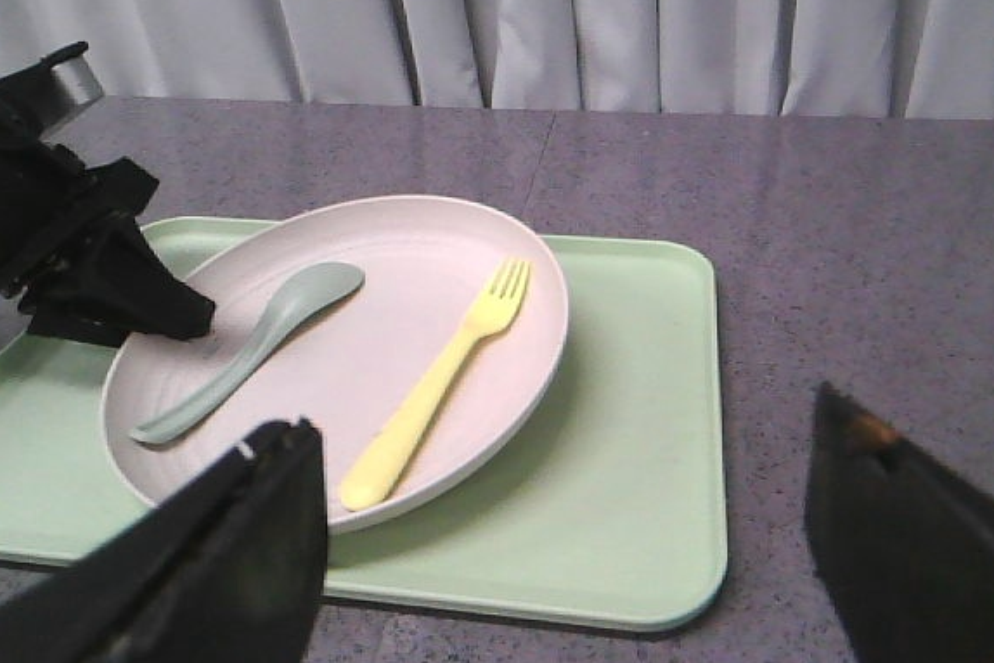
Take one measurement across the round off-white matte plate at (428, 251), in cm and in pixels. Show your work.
Physical size ≈ 23.0 cm
Edge pixels: (122, 477), (554, 261)
Size in the image = √((554 − 122)² + (477 − 261)²) = 483 px
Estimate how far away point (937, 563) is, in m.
0.081
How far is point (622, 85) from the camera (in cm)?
74.7
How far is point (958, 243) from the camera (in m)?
0.547
